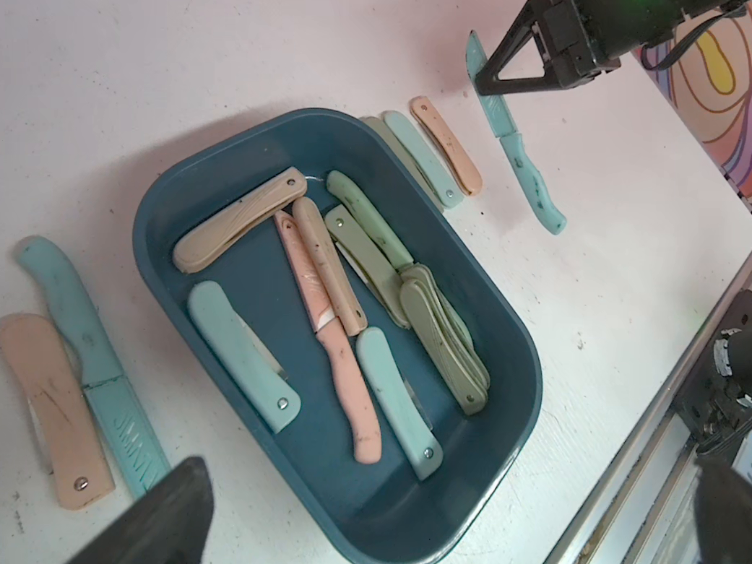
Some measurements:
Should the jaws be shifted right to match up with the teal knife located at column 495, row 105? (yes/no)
Yes.
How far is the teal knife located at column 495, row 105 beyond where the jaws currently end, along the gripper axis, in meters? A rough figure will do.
Along the tool axis, the teal knife located at column 495, row 105 sits beyond the tool tip by 0.35 m.
